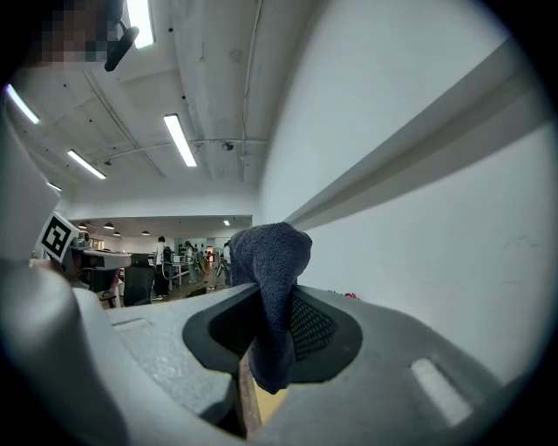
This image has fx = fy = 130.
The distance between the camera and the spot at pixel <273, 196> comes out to 182 cm.
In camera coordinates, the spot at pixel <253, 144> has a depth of 212 cm.
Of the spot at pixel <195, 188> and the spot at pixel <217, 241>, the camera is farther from the spot at pixel <217, 241>.
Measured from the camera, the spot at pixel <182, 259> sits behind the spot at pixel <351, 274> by 326 cm.
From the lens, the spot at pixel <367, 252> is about 57 cm away.
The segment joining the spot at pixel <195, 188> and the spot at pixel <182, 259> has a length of 265 cm.
